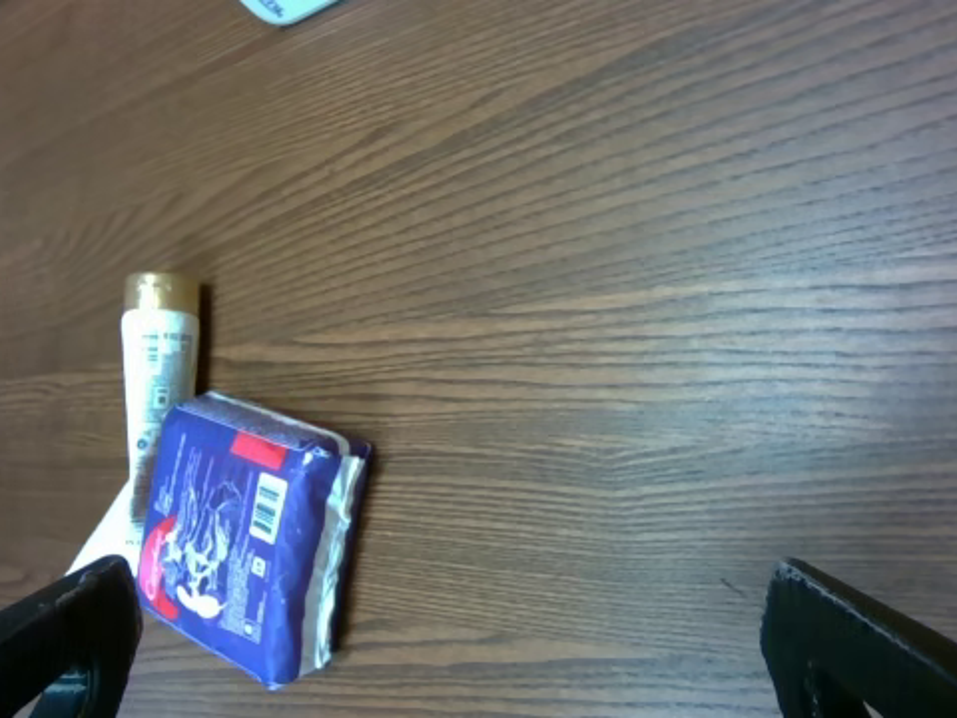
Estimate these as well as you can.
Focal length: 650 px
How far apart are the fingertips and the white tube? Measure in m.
0.372 m away.
